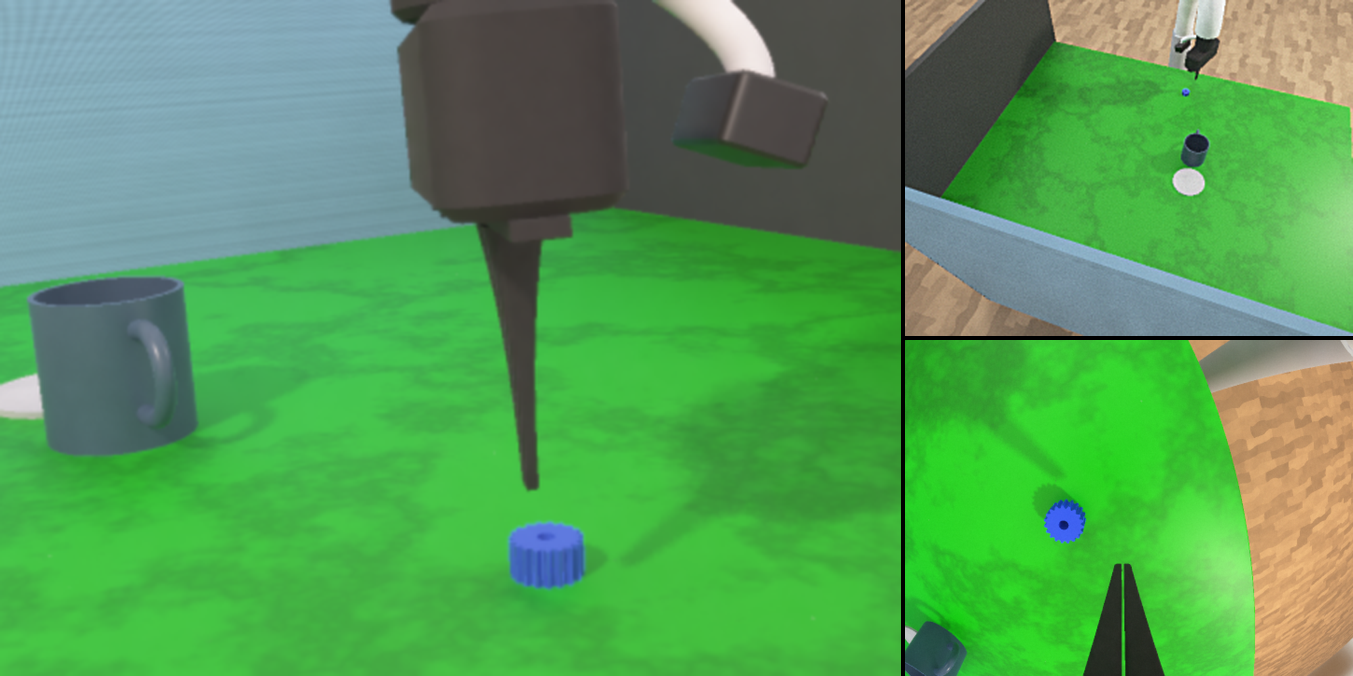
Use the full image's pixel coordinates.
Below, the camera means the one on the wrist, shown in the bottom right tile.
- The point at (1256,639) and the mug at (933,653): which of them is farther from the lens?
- the point at (1256,639)
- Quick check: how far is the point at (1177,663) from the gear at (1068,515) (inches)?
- 9.5 inches
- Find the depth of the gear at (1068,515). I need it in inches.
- 5.6 inches
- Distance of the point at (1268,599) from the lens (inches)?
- 48.5 inches
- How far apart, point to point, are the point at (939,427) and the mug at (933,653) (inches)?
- 10.2 inches
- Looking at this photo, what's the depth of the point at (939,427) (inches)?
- 4.9 inches
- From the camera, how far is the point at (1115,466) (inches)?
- 5.9 inches
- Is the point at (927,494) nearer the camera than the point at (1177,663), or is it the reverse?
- the point at (927,494)
